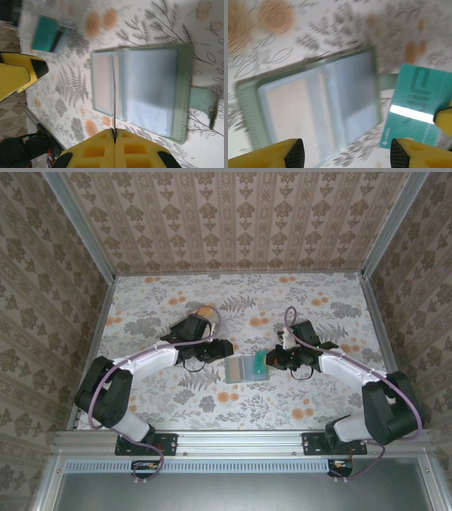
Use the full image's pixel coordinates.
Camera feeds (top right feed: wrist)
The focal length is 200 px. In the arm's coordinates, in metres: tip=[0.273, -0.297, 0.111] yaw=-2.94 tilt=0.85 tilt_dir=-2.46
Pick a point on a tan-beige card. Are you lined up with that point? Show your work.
Tan-beige card: at (284, 105)
Where the gripper would land if lowered straight down: (268, 112)
Gap right in the image ≈ 0.013 m
Gap up in the image ≈ 0.003 m
Image right, in the arm's axes = (cos(yaw), sin(yaw)) = (cos(-2.94), sin(-2.94)) = (-0.980, -0.200)
Image up, in the arm's axes = (-sin(yaw), cos(yaw)) = (0.200, -0.980)
Move = gap right · image right + gap up · image up = 0.013 · (-0.980, -0.200) + 0.003 · (0.200, -0.980) = (-0.012, -0.006) m
Target = tip + move = (0.273, -0.297) + (-0.012, -0.006) = (0.261, -0.303) m
Distance to move = √((-0.012)² + (-0.006)²) = 0.013 m
Lined up (within 0.02 m)? 0.013 < 0.02, so yes
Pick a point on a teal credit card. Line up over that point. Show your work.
Teal credit card: at (422, 103)
Where the gripper would land if lowered straight down: (268, 112)
Gap right in the image ≈ 0.109 m
Gap up in the image ≈ -0.001 m
Image right, in the arm's axes = (cos(yaw), sin(yaw)) = (cos(-2.94), sin(-2.94)) = (-0.980, -0.200)
Image up, in the arm's axes = (-sin(yaw), cos(yaw)) = (0.200, -0.980)
Move = gap right · image right + gap up · image up = 0.109 · (-0.980, -0.200) + (-0.001) · (0.200, -0.980) = (-0.107, -0.021) m
Target = tip + move = (0.273, -0.297) + (-0.107, -0.021) = (0.166, -0.318) m
Distance to move = √((-0.107)² + (-0.021)²) = 0.109 m
Lined up already (within 0.02 m)? 0.109 ≥ 0.02, so no
